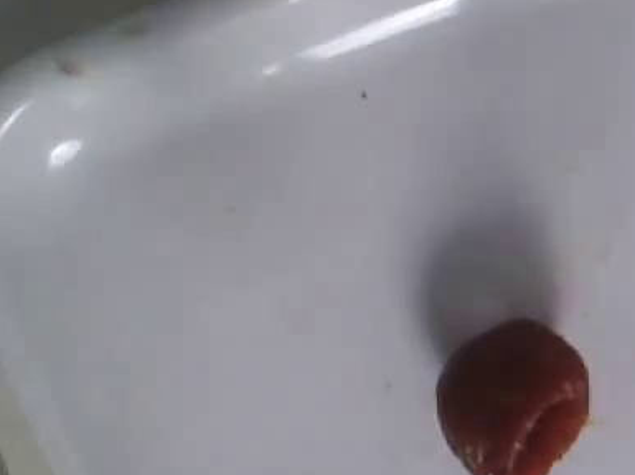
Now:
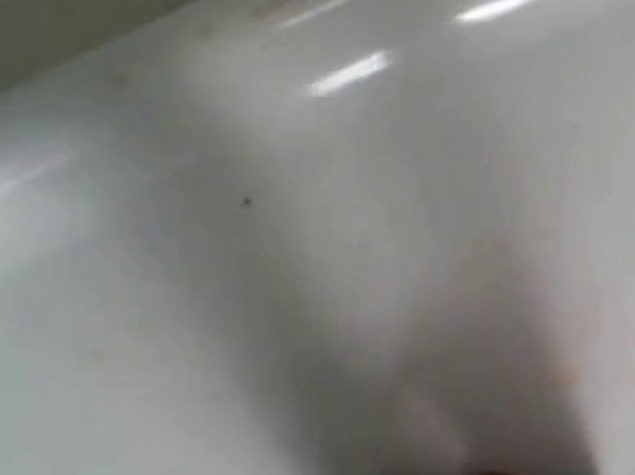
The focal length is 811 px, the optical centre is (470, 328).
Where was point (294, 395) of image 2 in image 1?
[382, 256]
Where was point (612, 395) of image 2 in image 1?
[631, 273]
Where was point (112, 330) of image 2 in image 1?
[244, 194]
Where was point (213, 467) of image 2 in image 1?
[313, 311]
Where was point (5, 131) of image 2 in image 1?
[184, 24]
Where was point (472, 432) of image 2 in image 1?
[519, 296]
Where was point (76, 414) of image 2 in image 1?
[209, 260]
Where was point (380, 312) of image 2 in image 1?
[455, 194]
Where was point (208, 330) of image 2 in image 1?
[319, 199]
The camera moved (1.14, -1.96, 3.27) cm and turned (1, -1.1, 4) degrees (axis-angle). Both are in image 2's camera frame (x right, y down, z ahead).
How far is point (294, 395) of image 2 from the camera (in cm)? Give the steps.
Same point in image 1: (382, 256)
Lens distortion: small
Without the rotation = (382, 256) rotated by (-1, 1.1, -4) degrees = (394, 276)
Parallax in y = 276 - 395 = -119 px
Pixels from centre = 276 - 328 = -52 px
Depth = (focal length * move down - pixels from centre * move ahead) / parallax = (811 * (-1.96) - (-52) * 3.27) / (-119) = (-1589.56 - (-170.04)) / (-119) = -1419.52 / (-119) = 11.9 cm
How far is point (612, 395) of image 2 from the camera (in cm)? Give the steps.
Same point in image 1: (631, 273)
Lens distortion: small
Without the rotation = (631, 273) rotated by (-1, 1.1, -4) degrees = (643, 275)
Parallax in y = 275 - 395 = -120 px
Pixels from centre = 275 - 328 = -53 px
Depth = (focal length * move down - pixels from centre * move ahead) / parallax = (811 * (-1.96) - (-53) * 3.27) / (-120) = (-1589.56 - (-173.31)) / (-120) = -1416.25 / (-120) = 11.8 cm
